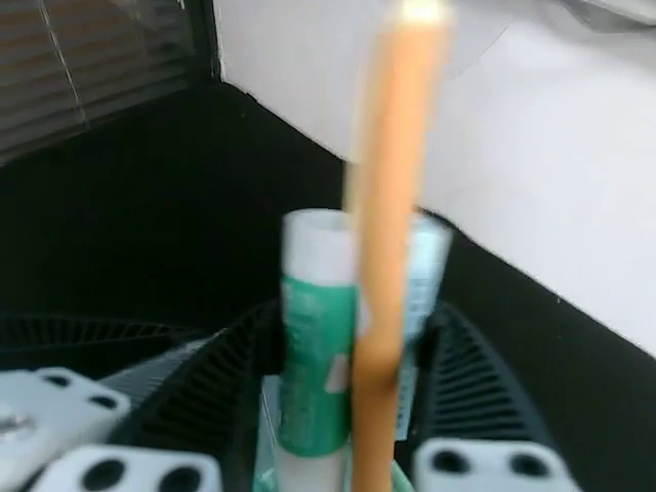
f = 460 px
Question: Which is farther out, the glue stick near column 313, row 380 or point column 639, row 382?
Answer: point column 639, row 382

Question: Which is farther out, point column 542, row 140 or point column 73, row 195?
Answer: point column 73, row 195

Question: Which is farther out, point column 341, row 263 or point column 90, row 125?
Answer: point column 90, row 125

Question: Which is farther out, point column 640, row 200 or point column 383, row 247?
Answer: point column 640, row 200

